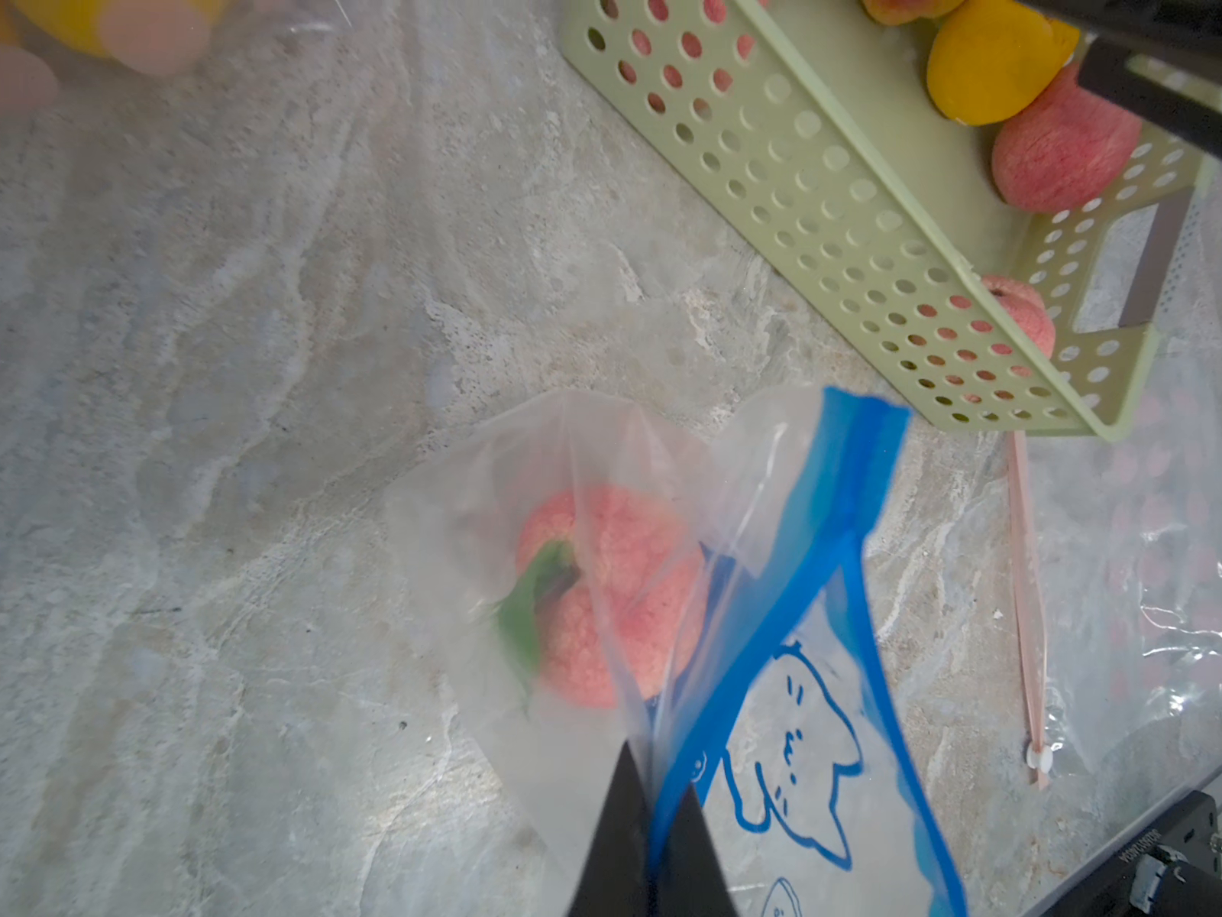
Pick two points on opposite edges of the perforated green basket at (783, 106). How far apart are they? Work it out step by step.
Actual size ≈ 28.7 cm
Edges: (567, 59), (1152, 325)
Size in pixels = √((1152 - 567)² + (325 - 59)²) = 643 px
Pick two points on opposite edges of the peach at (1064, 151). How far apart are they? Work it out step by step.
Actual size ≈ 6.0 cm
Edges: (1023, 110), (1103, 190)
Size in pixels = √((1103 - 1023)² + (190 - 110)²) = 113 px
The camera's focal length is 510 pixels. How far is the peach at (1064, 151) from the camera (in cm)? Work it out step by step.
Depth = focal length · actual size / size in pixels = 510 · 6.0 / 113 = 27.1 cm
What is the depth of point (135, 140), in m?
0.15
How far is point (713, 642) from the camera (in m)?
0.08
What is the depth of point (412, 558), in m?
0.19
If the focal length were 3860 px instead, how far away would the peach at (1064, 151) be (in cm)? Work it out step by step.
Depth = focal length · actual size / size in pixels = 3860 · 6.0 / 113 = 205.0 cm
